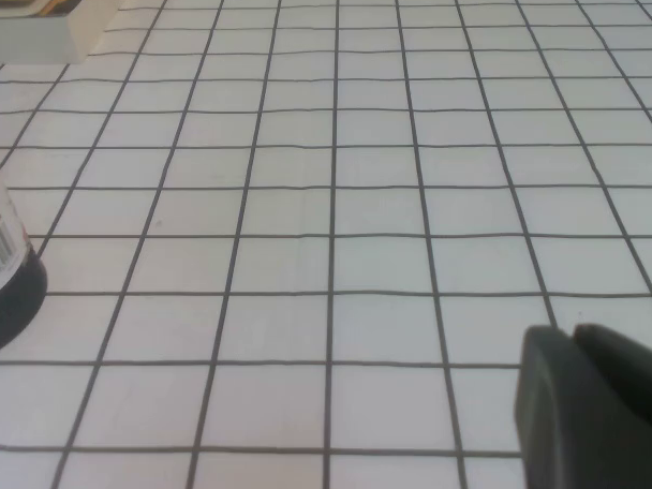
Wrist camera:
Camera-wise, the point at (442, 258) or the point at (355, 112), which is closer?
Going with the point at (442, 258).
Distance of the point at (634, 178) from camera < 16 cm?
Nope.
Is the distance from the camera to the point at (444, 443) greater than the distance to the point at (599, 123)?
Nope.
